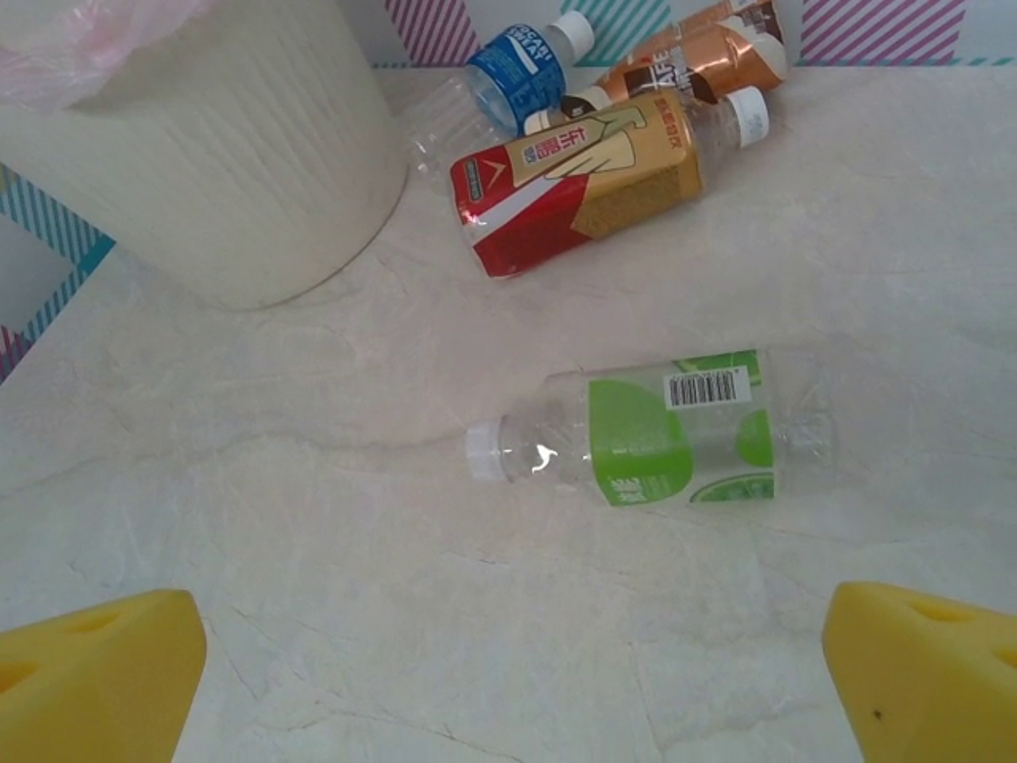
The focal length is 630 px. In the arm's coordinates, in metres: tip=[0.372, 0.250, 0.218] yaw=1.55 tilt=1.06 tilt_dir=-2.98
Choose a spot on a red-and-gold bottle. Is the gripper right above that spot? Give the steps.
Red-and-gold bottle: at (580, 183)
Going straight down, the gripper lands at: (666, 723)
Error right in the picture ≈ -0.001 m
Error up in the picture ≈ 0.261 m
Picture right, in the arm's axes = (cos(yaw), sin(yaw)) = (cos(1.55), sin(1.55)) = (0.021, 1.000)
Picture up, in the arm's axes = (-sin(yaw), cos(yaw)) = (-1.000, 0.021)
Move = error right × picture right + error up × picture up = -0.001 × (0.021, 1.000) + 0.261 × (-1.000, 0.021) = (-0.261, 0.004) m
Goal = tip + move = (0.372, 0.250) + (-0.261, 0.004) = (0.111, 0.254) m
Distance to move = √((-0.261)² + 0.004²) = 0.261 m
Lined up (within 0.02 m)? 0.261 ≥ 0.02, so no
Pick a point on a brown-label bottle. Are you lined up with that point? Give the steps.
Brown-label bottle: at (699, 58)
Going straight down, the gripper lands at: (666, 723)
Error right in the picture ≈ 0.078 m
Error up in the picture ≈ 0.342 m
Picture right, in the arm's axes = (cos(yaw), sin(yaw)) = (cos(1.55), sin(1.55)) = (0.021, 1.000)
Picture up, in the arm's axes = (-sin(yaw), cos(yaw)) = (-1.000, 0.021)
Move = error right × picture right + error up × picture up = 0.078 × (0.021, 1.000) + 0.342 × (-1.000, 0.021) = (-0.340, 0.085) m
Goal = tip + move = (0.372, 0.250) + (-0.340, 0.085) = (0.032, 0.335) m
Distance to move = √((-0.340)² + 0.085²) = 0.350 m
Lined up (within 0.02 m)? 0.350 ≥ 0.02, so no
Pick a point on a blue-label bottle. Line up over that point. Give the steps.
Blue-label bottle: at (517, 64)
Going straight down, the gripper lands at: (666, 723)
Error right in the picture ≈ -0.033 m
Error up in the picture ≈ 0.388 m
Picture right, in the arm's axes = (cos(yaw), sin(yaw)) = (cos(1.55), sin(1.55)) = (0.021, 1.000)
Picture up, in the arm's axes = (-sin(yaw), cos(yaw)) = (-1.000, 0.021)
Move = error right × picture right + error up × picture up = -0.033 × (0.021, 1.000) + 0.388 × (-1.000, 0.021) = (-0.389, -0.025) m
Goal = tip + move = (0.372, 0.250) + (-0.389, -0.025) = (-0.017, 0.225) m
Distance to move = √((-0.389)² + (-0.025)²) = 0.390 m
Lined up before moving (within 0.02 m)? 0.390 ≥ 0.02, so no
